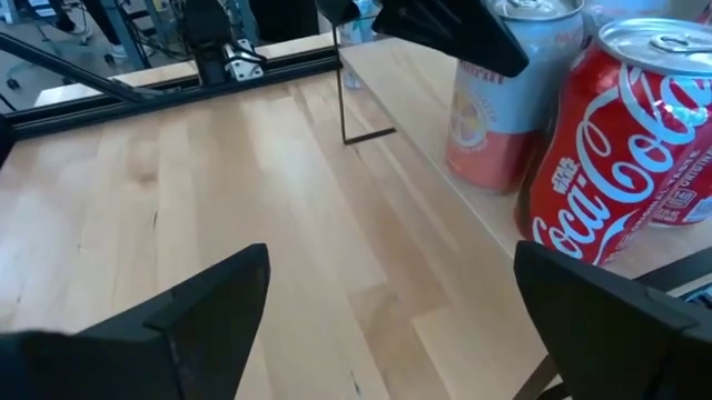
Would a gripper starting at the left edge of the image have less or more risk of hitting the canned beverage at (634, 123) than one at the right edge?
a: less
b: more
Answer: a
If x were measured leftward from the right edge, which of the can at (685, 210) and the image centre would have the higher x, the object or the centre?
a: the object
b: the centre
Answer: b
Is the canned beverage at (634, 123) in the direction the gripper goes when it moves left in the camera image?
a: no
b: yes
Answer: a
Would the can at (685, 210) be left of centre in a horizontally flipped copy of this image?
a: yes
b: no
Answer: a
